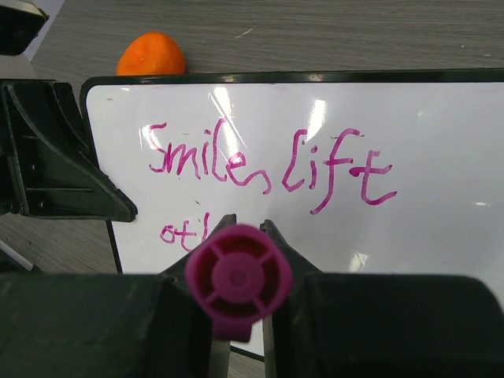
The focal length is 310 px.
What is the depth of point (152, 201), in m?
0.225
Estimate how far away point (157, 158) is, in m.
0.209
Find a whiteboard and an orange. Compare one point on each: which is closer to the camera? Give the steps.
Whiteboard: at (376, 176), depth: about 15.7 cm
Orange: at (153, 54), depth: about 35.0 cm
Depths: 15.7 < 35.0
Answer: whiteboard
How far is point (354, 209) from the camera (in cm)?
16.7
